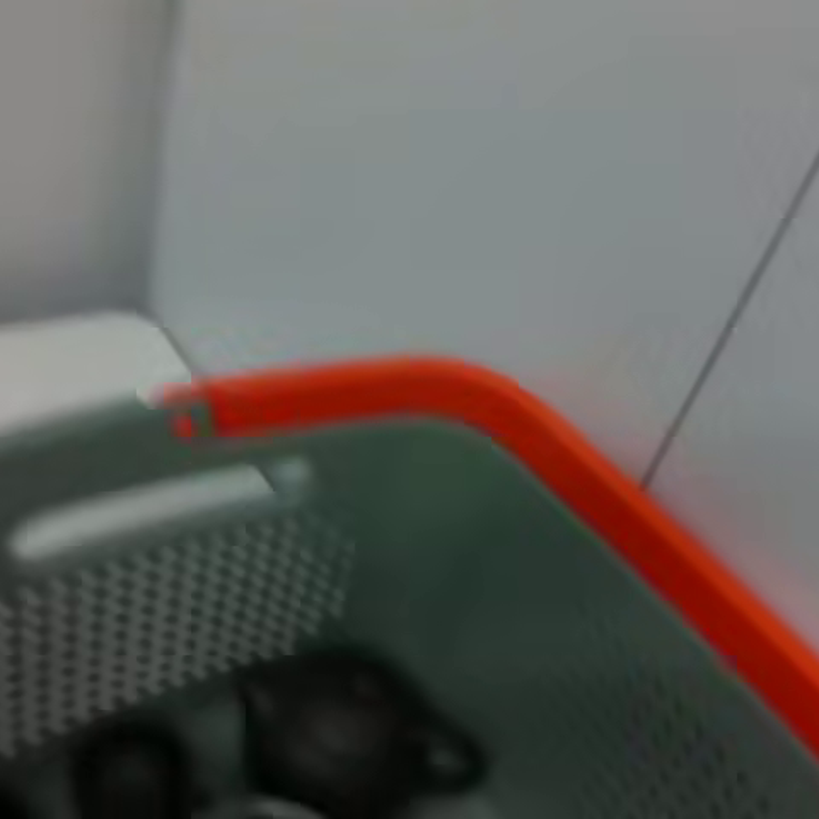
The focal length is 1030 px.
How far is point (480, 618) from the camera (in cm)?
44.5
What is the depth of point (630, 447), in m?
0.38
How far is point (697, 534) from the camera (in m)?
0.36
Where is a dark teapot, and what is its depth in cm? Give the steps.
Position in the image: (347, 741)
Opposite edges: (245, 743), (452, 723)
Apparent size = √((452 - 245)² + (743 - 723)²) = 208 px
Actual size ≈ 9.0 cm
Distance = focal length × actual size / apparent size = 1030 × 9.0 / 208 = 44.6 cm
